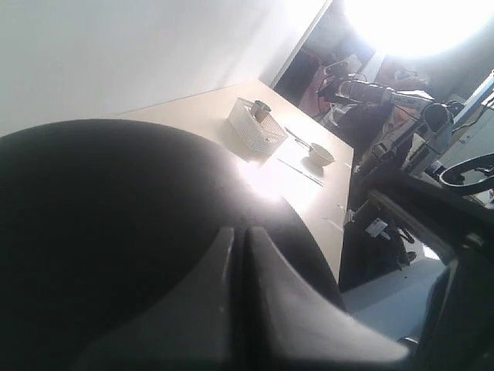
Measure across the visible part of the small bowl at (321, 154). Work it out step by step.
Actual size ≈ 9.5 cm
Edge pixels: (309, 149), (331, 163)
Apparent size = √((331 - 309)² + (163 - 149)²) = 26 px
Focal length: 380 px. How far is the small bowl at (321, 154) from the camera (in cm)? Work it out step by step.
Depth = focal length · actual size / apparent size = 380 · 9.5 / 26 = 138.8 cm
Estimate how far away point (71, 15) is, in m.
0.588
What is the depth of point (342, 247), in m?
1.026
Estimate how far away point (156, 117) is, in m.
1.041
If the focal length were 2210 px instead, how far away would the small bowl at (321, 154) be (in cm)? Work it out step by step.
Depth = focal length · actual size / apparent size = 2210 · 9.5 / 26 = 807.5 cm
